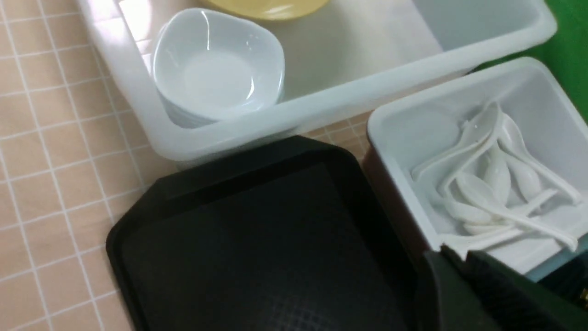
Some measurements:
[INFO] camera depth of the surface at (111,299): 16 in
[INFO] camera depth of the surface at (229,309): 17 in
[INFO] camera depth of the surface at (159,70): 16 in
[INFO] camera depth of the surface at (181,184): 17 in
